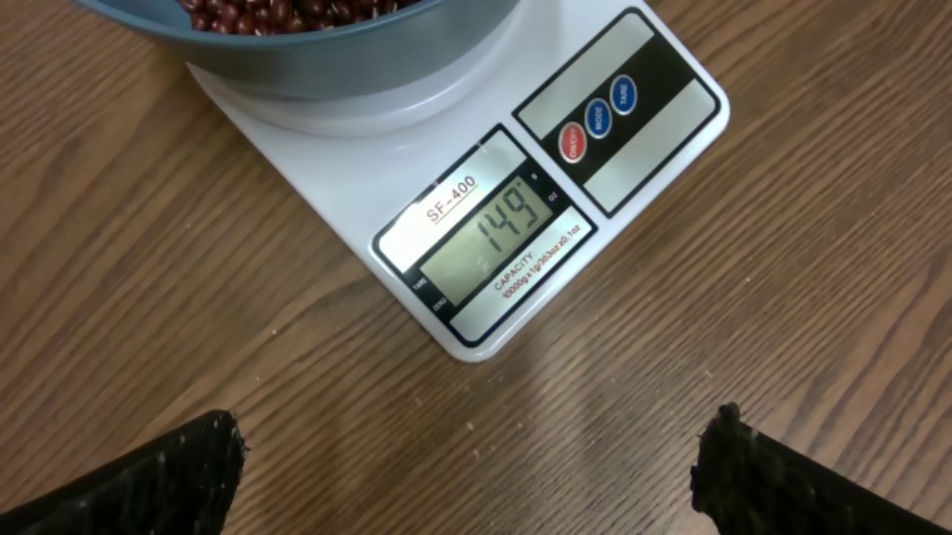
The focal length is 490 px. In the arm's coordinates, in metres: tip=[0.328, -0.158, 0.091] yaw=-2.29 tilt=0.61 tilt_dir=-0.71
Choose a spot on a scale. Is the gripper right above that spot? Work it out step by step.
Scale: pixel (478, 173)
Spot straight below the gripper: (477, 391)
Gap right in the image ≈ 0.000 m
Gap up in the image ≈ 0.082 m
Image right, in the arm's axes = (cos(yaw), sin(yaw)) = (cos(-2.29), sin(-2.29)) = (-0.659, -0.752)
Image up, in the arm's axes = (-sin(yaw), cos(yaw)) = (0.752, -0.659)
Move = gap right × image right + gap up × image up = 0.000 × (-0.659, -0.752) + 0.082 × (0.752, -0.659) = (0.062, -0.054) m
Goal = tip + move = (0.328, -0.158) + (0.062, -0.054) = (0.390, -0.212) m
Distance to move = √(0.062² + (-0.054)²) = 0.082 m
Lined up (within 0.02 m)? 0.082 ≥ 0.02, so no
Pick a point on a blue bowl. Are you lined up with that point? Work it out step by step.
Blue bowl: pixel (365, 58)
Spot straight below the gripper: (477, 391)
Gap right in the image ≈ -0.027 m
Gap up in the image ≈ 0.089 m
Image right, in the arm's axes = (cos(yaw), sin(yaw)) = (cos(-2.29), sin(-2.29)) = (-0.659, -0.752)
Image up, in the arm's axes = (-sin(yaw), cos(yaw)) = (0.752, -0.659)
Move = gap right × image right + gap up × image up = -0.027 × (-0.659, -0.752) + 0.089 × (0.752, -0.659) = (0.085, -0.038) m
Goal = tip + move = (0.328, -0.158) + (0.085, -0.038) = (0.413, -0.196) m
Distance to move = √(0.085² + (-0.038)²) = 0.093 m
Lined up (within 0.02 m)? 0.093 ≥ 0.02, so no
